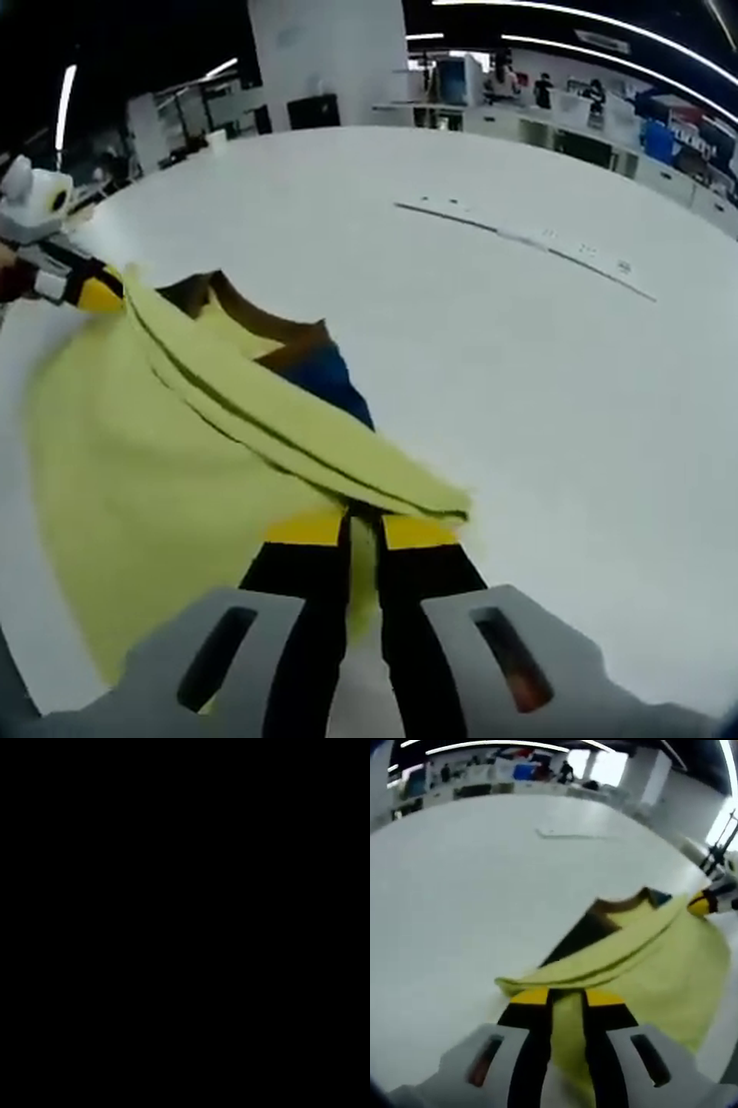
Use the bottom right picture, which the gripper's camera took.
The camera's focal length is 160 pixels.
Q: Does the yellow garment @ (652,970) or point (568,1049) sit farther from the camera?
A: The yellow garment @ (652,970) is farther.
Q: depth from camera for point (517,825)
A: 33 cm or so.
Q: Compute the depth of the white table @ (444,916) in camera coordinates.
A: I'd say 15 cm.
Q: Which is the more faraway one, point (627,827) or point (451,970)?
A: That would be point (627,827).
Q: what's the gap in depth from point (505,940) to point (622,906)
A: by 5 cm
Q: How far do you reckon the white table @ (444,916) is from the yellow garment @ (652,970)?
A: Estimated: 23 cm.
